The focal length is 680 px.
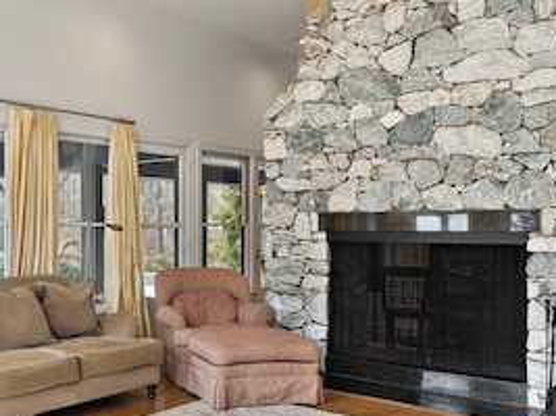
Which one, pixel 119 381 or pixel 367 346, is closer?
pixel 119 381

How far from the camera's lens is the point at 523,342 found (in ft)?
17.4

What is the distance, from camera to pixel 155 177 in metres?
6.81

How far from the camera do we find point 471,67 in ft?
18.1

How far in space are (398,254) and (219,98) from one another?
272 cm

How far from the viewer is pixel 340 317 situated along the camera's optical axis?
19.9ft

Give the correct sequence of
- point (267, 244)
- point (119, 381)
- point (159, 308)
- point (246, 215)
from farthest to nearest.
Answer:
point (246, 215)
point (267, 244)
point (159, 308)
point (119, 381)

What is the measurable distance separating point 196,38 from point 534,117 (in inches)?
134

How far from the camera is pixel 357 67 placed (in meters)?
6.02

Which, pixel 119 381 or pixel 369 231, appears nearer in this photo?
pixel 119 381

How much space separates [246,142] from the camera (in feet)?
25.6

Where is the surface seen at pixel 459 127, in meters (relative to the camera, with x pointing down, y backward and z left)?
(-0.57, -5.53, -1.28)

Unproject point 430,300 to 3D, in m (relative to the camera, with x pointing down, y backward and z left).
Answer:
(0.75, -5.73, -1.16)

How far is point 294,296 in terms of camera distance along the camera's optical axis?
6.25 m

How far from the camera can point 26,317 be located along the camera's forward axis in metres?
4.43

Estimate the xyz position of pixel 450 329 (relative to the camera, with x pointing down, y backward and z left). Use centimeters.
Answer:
(96, -563, -130)

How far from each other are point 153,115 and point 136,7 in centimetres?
100

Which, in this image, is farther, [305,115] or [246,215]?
[246,215]

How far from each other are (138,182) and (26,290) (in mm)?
1961

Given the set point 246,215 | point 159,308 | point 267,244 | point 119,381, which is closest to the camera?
point 119,381

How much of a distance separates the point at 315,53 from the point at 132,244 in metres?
2.31

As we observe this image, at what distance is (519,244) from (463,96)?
1158mm

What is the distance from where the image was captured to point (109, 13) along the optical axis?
6.20 meters
